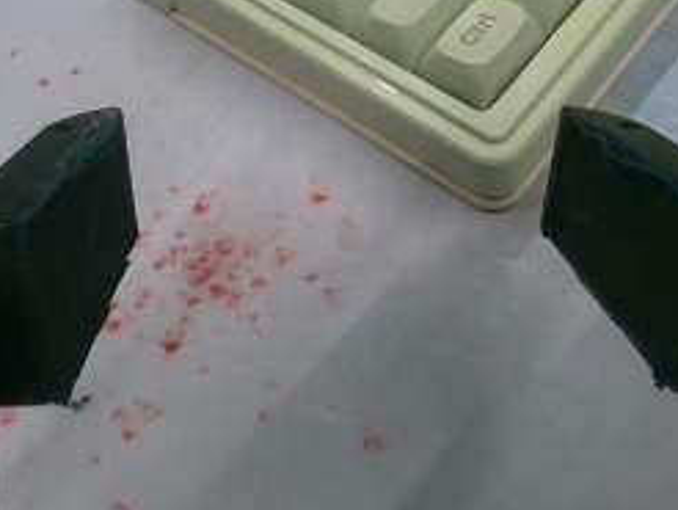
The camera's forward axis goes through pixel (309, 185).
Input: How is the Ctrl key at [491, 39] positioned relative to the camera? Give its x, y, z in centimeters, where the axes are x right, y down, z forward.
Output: (3.7, -3.0, 12.2)
